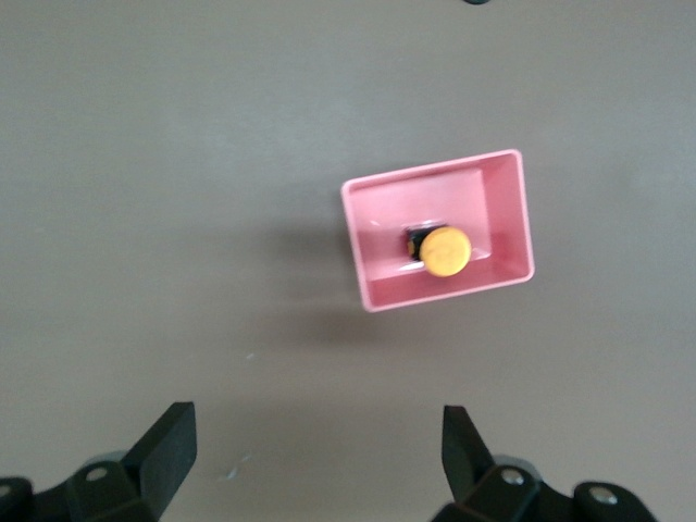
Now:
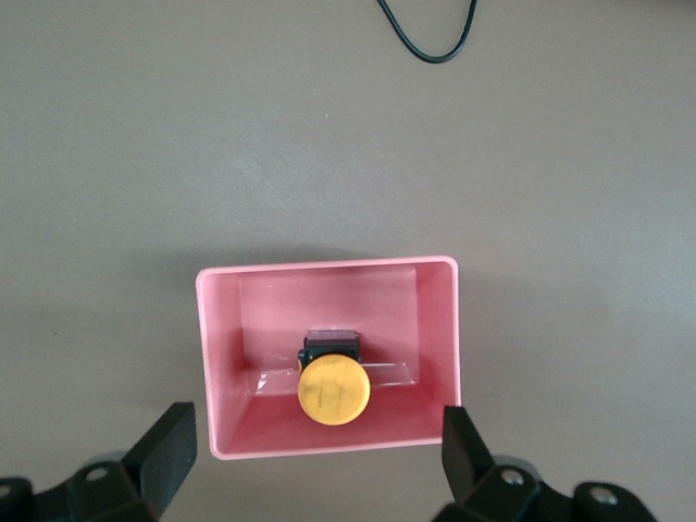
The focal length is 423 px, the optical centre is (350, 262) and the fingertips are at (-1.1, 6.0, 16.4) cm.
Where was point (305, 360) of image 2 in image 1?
[416, 241]
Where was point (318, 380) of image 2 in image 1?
[435, 244]
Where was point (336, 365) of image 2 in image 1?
[445, 233]
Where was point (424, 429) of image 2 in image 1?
[506, 276]
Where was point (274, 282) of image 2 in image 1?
[384, 189]
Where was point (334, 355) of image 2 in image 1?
[442, 228]
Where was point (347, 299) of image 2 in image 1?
[433, 198]
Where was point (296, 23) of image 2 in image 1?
out of view
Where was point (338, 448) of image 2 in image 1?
[450, 293]
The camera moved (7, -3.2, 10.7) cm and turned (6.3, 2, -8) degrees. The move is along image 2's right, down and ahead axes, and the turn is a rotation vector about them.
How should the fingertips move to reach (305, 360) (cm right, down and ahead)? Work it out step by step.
In image 1: (416, 241)
Lens distortion: small
Without the rotation = (416, 241) rotated by (-6.3, -2, 8) degrees = (400, 296)
Disparity in x = 400 − 305 = 95 px
Pixels from centre = 400 − 350 = 50 px
Depth = (focal length × move right − pixels from centre × move ahead) / disparity = (423 × 7 − 50 × 10.7) / 95 = (2961 − 535) / 95 = 2426 / 95 = 25.5 cm
Right of the camera = (x − centre x) × depth / focal length = (305 − 350) × 25.5 / 423 = -2.7 cm
Down from the camera = (y − centre y) × depth / focal length = (360 − 262) × 25.5 / 423 = 5.9 cm
Offset = (right, down, depth) − fingertips = (-2.7, 5.9, 25.5) − (-1.1, 6.0, 16.4) = (-1.6, -0.1, 9.1) cm
Would the fingertips close on that exact spot? no
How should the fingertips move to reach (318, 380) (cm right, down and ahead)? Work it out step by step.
In image 1: (435, 244)
Lens distortion: small
Without the rotation = (435, 244) rotated by (-6.3, -2, 8) degrees = (418, 301)
Disparity in x = 418 − 318 = 100 px
Pixels from centre = 418 − 350 = 68 px
Depth = (focal length × move right − pixels from centre × move ahead) / disparity = (423 × 7 − 68 × 10.7) / 100 = (2961 − 727.6) / 100 = 2233.4 / 100 = 22.3 cm
Right of the camera = (x − centre x) × depth / focal length = (318 − 350) × 22.3 / 423 = -1.7 cm
Down from the camera = (y − centre y) × depth / focal length = (380 − 262) × 22.3 / 423 = 6.2 cm
Offset = (right, down, depth) − fingertips = (-1.7, 6.2, 22.3) − (-1.1, 6.0, 16.4) = (-0.6, 0.2, 5.9) cm
Would the fingertips close on that exact spot? no
